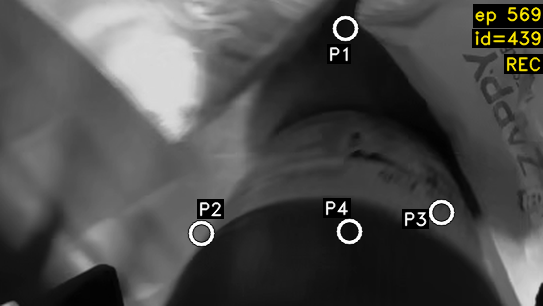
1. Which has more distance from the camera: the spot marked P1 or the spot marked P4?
the spot marked P1
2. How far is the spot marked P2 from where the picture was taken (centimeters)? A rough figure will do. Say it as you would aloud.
sixteen centimetres
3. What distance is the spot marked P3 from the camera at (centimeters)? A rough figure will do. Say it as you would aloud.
eight centimetres
